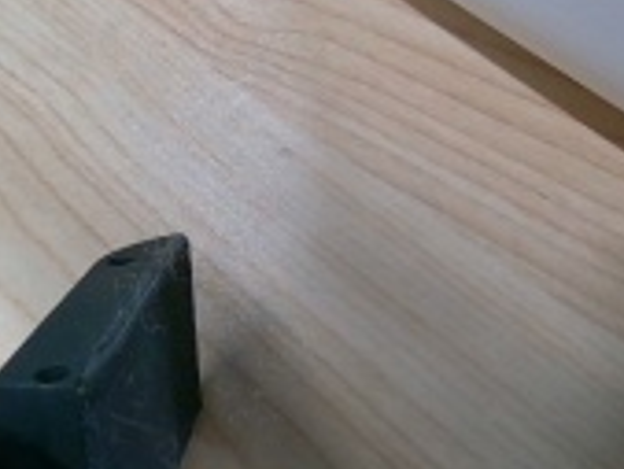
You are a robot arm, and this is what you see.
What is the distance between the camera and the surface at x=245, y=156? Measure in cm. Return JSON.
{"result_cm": 12.6}
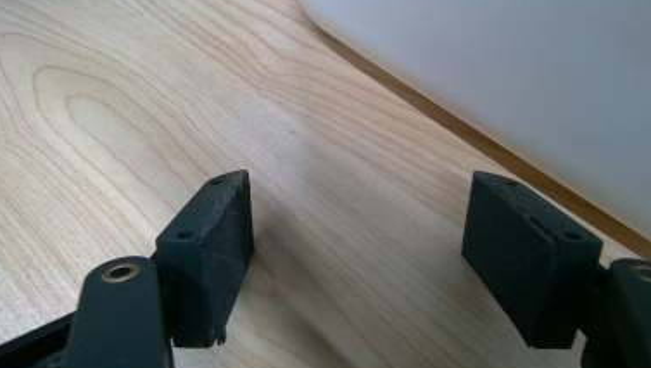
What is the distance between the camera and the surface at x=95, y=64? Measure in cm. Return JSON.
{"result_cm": 14.2}
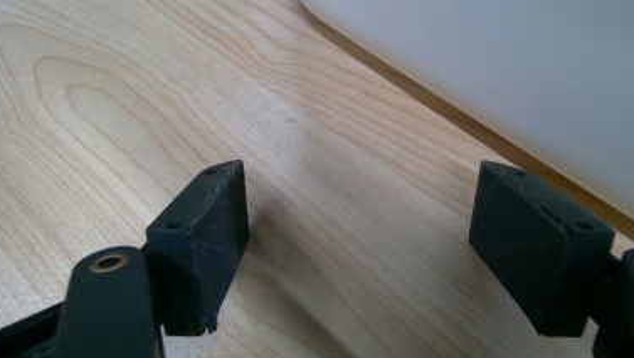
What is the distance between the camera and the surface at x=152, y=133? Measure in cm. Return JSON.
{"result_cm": 12.4}
